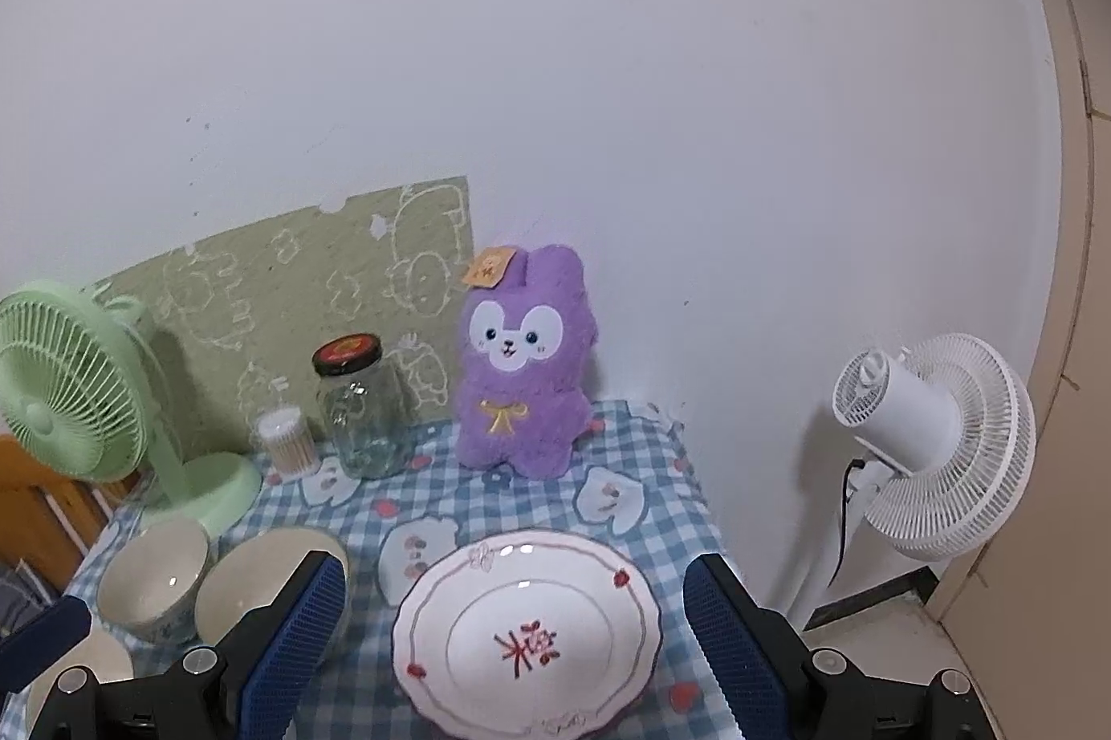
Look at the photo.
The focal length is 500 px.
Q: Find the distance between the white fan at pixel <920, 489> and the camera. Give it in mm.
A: 434 millimeters
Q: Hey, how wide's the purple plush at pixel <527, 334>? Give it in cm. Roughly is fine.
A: 12 centimeters
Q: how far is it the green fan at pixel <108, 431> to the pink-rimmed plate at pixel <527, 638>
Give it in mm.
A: 391 millimeters
